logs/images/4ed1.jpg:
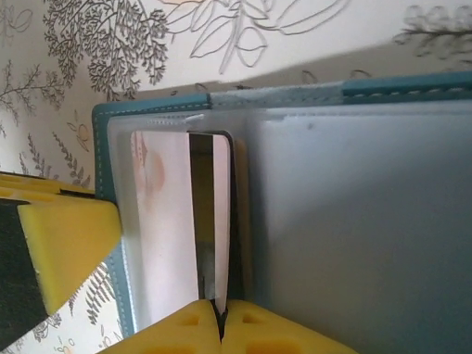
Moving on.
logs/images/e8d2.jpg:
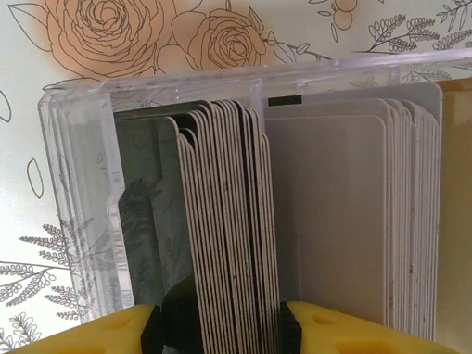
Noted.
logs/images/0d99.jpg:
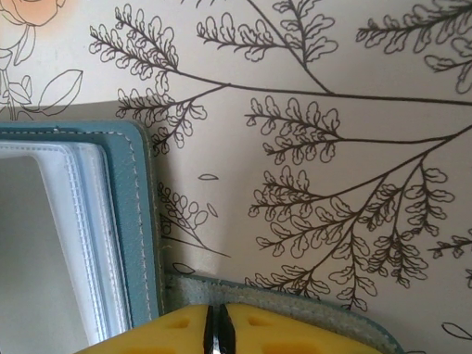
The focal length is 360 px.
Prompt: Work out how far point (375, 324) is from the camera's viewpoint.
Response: 0.076 metres.

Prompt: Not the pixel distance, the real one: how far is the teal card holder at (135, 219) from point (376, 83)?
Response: 0.060 metres.

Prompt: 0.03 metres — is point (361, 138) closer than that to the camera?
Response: Nope.

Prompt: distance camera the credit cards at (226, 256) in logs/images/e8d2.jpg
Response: 0.076 metres.

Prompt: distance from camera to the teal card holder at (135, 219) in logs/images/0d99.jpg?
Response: 0.087 metres.

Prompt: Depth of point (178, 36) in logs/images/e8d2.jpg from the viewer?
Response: 0.123 metres.

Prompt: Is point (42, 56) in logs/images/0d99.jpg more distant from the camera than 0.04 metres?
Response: Yep.

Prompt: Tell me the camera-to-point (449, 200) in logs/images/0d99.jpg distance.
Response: 0.065 metres.

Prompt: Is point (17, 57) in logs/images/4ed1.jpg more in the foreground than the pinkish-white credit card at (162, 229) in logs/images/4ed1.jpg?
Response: Nope.

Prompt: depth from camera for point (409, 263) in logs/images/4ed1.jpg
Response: 0.076 metres.

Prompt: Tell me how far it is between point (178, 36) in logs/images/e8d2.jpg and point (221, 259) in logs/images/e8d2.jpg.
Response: 0.082 metres.

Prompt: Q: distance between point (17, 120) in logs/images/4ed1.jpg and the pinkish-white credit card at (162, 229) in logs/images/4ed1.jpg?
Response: 0.133 metres.

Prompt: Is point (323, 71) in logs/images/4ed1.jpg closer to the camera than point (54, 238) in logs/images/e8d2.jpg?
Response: Yep.

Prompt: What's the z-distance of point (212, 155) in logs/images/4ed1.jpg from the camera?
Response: 0.093 metres.

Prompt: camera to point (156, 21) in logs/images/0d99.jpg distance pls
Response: 0.077 metres.

